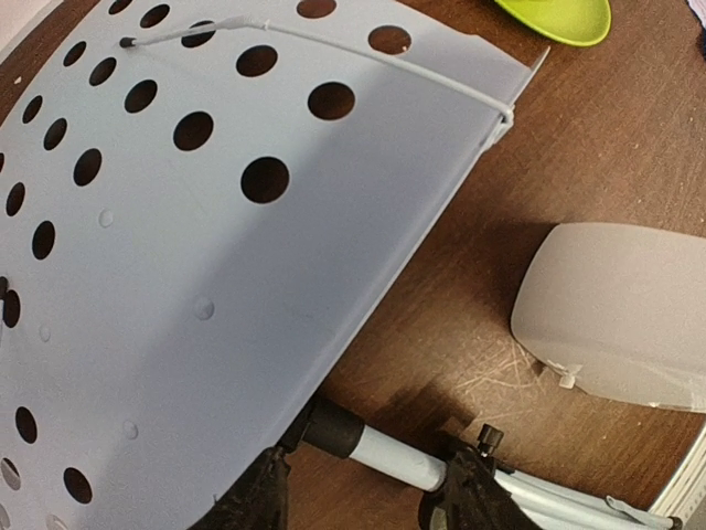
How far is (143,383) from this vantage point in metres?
0.129

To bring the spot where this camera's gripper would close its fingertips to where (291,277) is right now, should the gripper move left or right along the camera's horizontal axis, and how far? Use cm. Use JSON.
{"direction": "left", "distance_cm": 2.7}

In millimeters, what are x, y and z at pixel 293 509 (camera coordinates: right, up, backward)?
(-43, -145, -198)

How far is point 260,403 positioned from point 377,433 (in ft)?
0.238

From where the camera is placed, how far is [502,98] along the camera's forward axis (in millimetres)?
138

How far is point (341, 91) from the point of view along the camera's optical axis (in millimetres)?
144

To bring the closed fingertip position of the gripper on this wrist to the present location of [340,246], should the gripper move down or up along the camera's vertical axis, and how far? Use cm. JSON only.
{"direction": "up", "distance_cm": 6.4}

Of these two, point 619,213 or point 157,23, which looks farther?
point 619,213

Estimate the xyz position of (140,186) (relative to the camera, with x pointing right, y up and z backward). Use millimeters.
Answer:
(-96, 39, -138)

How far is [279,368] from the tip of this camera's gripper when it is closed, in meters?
0.051

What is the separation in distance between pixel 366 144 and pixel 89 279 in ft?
0.436

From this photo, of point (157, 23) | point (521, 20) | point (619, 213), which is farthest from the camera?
point (619, 213)

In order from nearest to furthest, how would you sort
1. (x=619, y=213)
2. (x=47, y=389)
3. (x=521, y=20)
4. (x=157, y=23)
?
(x=47, y=389)
(x=157, y=23)
(x=521, y=20)
(x=619, y=213)

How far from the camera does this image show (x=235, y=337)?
130 mm

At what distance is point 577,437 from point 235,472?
0.811 feet

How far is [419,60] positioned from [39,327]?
21.8 cm

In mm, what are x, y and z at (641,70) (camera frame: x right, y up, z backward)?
(265, 196, -247)

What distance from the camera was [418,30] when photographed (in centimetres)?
14.5

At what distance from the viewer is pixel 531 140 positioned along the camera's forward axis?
0.728ft

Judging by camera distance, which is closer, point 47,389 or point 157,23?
point 47,389

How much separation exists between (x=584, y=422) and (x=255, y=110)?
0.976 ft

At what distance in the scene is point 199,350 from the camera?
13.0 cm

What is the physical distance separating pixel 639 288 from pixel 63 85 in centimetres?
32.9

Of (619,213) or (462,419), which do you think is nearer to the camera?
(462,419)

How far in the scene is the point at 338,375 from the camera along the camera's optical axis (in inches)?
7.95

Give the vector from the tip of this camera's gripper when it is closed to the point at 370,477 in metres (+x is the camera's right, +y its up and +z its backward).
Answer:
(0.003, -0.071, -0.114)

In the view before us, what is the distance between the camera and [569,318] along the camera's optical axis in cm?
17.2
